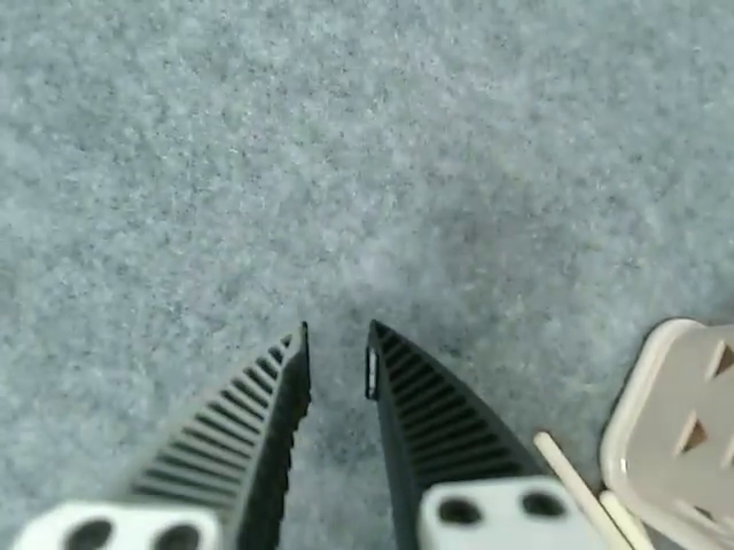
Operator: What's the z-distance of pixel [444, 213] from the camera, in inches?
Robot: 6.4 in.
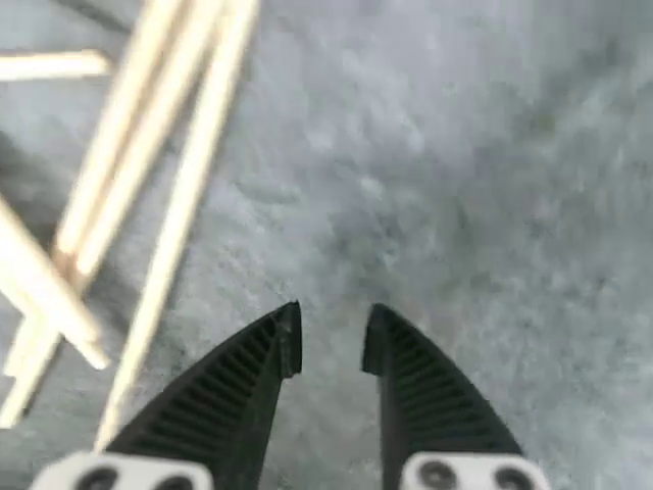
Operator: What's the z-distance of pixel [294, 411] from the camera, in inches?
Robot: 6.0 in.
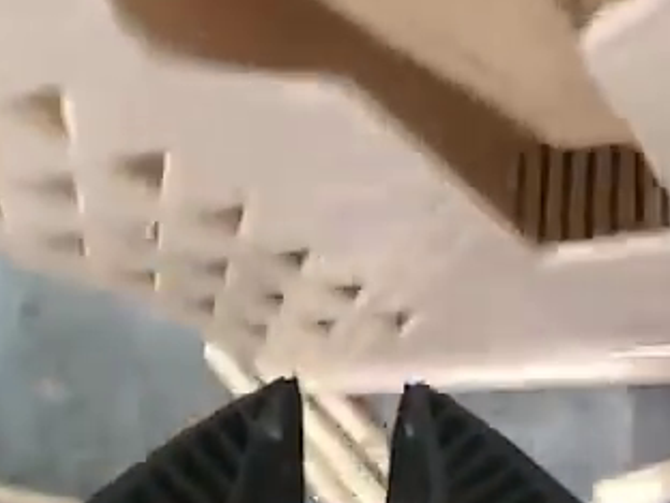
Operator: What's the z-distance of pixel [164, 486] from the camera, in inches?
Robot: 4.2 in.
